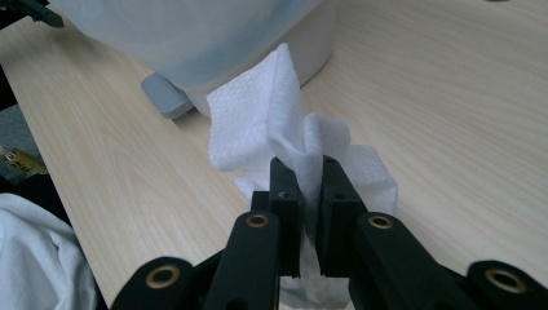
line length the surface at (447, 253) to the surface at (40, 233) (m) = 0.44
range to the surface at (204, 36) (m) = 0.18
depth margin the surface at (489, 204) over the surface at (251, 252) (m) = 0.15
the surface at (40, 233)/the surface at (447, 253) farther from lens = surface at (40, 233)
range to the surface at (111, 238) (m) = 0.25
